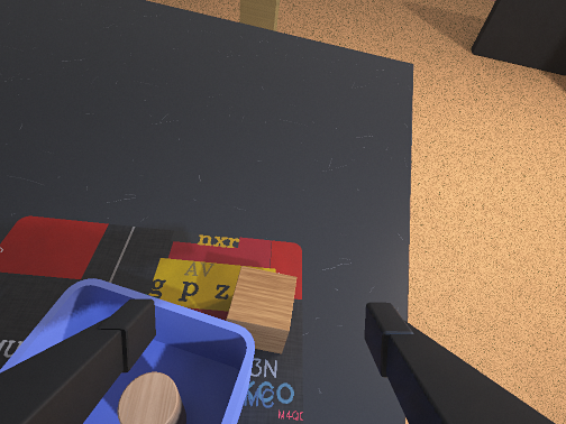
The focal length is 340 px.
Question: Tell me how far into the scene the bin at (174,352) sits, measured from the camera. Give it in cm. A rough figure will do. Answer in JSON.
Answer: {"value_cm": 25}

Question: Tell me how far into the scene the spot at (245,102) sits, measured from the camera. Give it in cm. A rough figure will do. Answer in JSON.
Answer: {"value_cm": 50}

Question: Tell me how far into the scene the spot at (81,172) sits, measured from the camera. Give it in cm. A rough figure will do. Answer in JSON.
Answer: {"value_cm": 36}

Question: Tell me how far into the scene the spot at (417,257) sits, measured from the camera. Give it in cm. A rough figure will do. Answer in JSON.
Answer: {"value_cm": 112}

